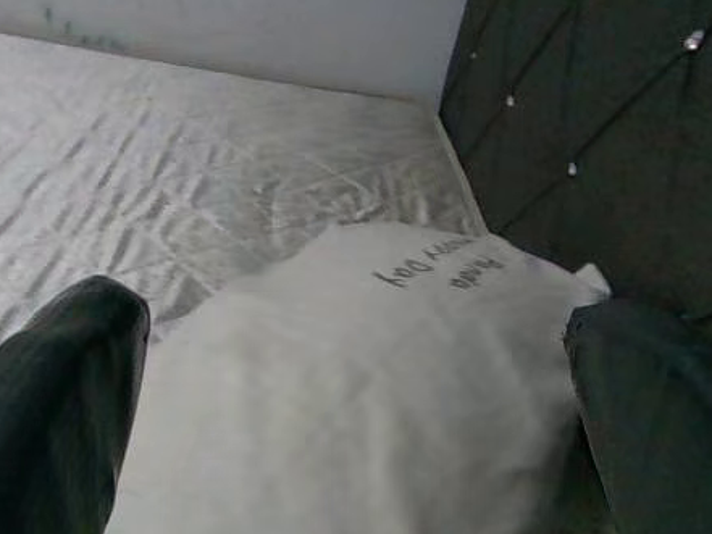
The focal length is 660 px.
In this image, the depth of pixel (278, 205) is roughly 0.976 metres.
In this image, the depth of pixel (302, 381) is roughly 0.425 metres.
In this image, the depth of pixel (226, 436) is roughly 0.385 metres.
